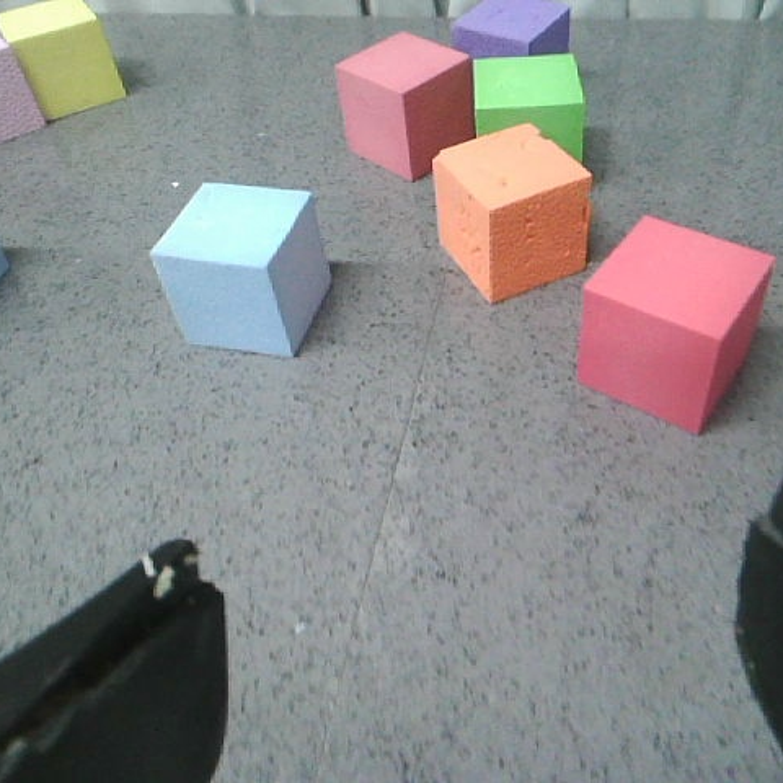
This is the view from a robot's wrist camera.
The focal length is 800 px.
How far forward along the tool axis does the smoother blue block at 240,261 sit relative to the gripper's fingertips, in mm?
266 mm
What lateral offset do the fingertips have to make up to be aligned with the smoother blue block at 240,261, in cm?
left: 10.5 cm
